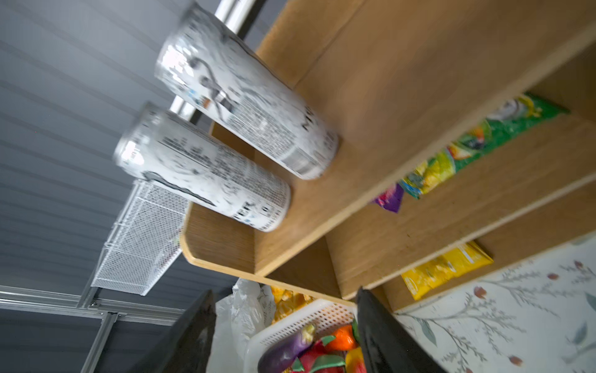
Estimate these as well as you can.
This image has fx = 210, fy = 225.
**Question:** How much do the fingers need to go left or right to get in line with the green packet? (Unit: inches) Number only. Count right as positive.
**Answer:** 9.8

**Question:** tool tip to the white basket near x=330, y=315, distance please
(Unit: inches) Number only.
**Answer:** 15.1

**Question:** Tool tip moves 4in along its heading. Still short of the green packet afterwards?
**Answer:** yes

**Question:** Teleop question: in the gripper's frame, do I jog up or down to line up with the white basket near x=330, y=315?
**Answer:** down

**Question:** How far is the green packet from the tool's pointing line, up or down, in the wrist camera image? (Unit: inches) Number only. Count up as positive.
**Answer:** 2.0

